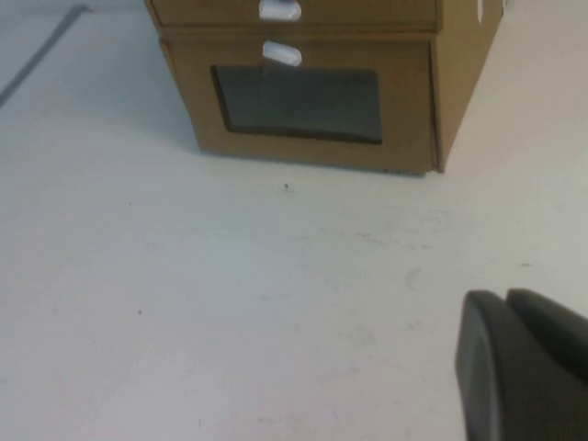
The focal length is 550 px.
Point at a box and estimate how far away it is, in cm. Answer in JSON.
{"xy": [358, 84], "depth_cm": 49.0}
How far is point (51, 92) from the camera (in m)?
0.894
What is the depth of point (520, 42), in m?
0.653
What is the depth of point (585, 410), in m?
0.064
